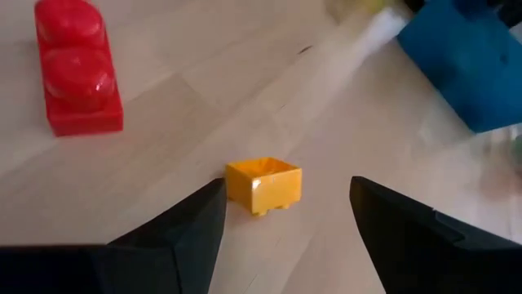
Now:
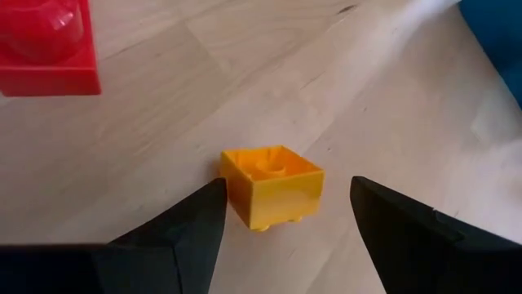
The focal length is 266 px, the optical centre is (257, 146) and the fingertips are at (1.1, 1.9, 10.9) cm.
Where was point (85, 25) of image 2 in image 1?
[115, 85]
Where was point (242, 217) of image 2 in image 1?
[245, 205]
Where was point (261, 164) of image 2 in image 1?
[256, 169]
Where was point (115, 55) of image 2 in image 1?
[129, 103]
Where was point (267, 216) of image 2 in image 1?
[264, 202]
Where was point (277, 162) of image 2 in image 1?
[267, 167]
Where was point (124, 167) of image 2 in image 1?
[146, 182]
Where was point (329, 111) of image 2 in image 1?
[299, 129]
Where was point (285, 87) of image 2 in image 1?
[261, 114]
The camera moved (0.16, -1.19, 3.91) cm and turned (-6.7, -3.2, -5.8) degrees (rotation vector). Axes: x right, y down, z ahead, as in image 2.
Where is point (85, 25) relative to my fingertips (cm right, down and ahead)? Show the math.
In image 1: (115, 85)
Lens distortion: small
Corrected for the turn = (115, 85) rotated by (6.7, 3.2, 5.8) degrees = (137, 40)
Parallax in x = 137 - 85 = 52 px
Pixels from centre = 137 - 257 = -120 px
Depth = (focal length * move right - pixels from centre * move ahead) / parallax = (266 * 0.16 - (-120) * 3.91) / 52 = (42.56 - (-469.2)) / 52 = 511.76 / 52 = 9.8 cm
Right of the camera = (x - centre x) * depth / focal length = (85 - 257) * 9.8 / 266 = -6.3 cm
Down from the camera = (y - centre y) * depth / focal length = (25 - 146) * 9.8 / 266 = -4.5 cm
Offset = (right, down, depth) - fingertips = (-6.3, -4.5, 9.8) - (1.1, 1.9, 10.9) = (-7.4, -6.4, -1.1) cm
Is that point where the fingertips would close? no
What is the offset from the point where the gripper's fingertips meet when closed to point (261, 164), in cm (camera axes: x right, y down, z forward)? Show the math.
In image 1: (256, 169)
Lens distortion: small
Corrected for the turn = (256, 169) rotated by (6.7, 3.2, 5.8) degrees = (270, 138)
Parallax in y = 138 - 164 = -26 px
Pixels from centre = 138 - 146 = -8 px
Depth = (focal length * move down - pixels from centre * move ahead) / parallax = (266 * (-1.19) - (-8) * 3.91) / (-26) = (-316.54 - (-31.28)) / (-26) = -285.26 / (-26) = 11.0 cm
Right of the camera = (x - centre x) * depth / focal length = (261 - 257) * 11.0 / 266 = 0.2 cm
Down from the camera = (y - centre y) * depth / focal length = (164 - 146) * 11.0 / 266 = 0.7 cm
Offset = (right, down, depth) - fingertips = (0.2, 0.7, 11.0) - (1.1, 1.9, 10.9) = (-0.9, -1.2, 0.1) cm
Is that point where the fingertips would close? yes
